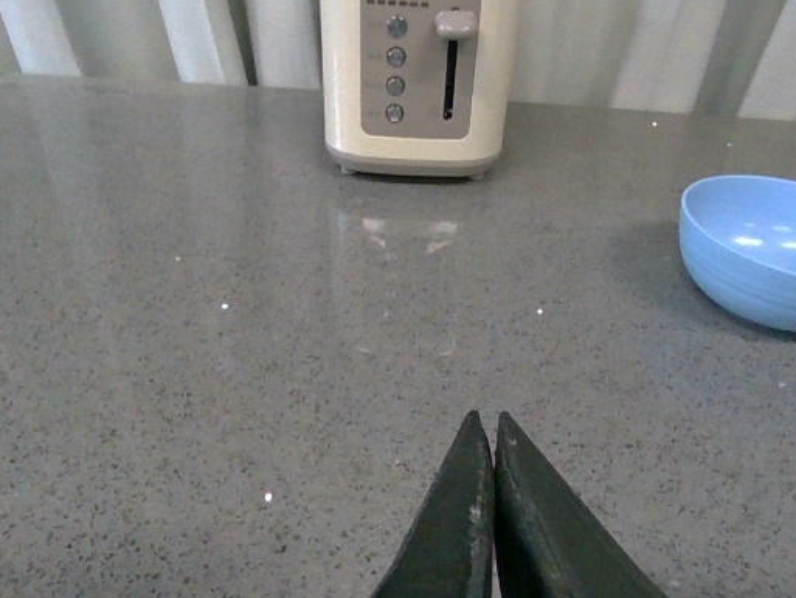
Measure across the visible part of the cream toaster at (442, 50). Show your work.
Actual span ≈ 14.2 cm
Edge pixels: (323, 50), (514, 50)
Apparent span = 514 - 323 = 191 px
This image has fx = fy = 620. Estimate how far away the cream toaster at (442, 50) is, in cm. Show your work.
Depth = focal length * actual span / apparent span = 620 * 14.2 / 191 = 46.1 cm
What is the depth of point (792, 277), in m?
0.311
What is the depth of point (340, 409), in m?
0.297
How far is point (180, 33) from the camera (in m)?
0.707
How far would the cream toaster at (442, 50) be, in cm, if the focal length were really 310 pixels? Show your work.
Depth = focal length * actual span / apparent span = 310 * 14.2 / 191 = 23.0 cm
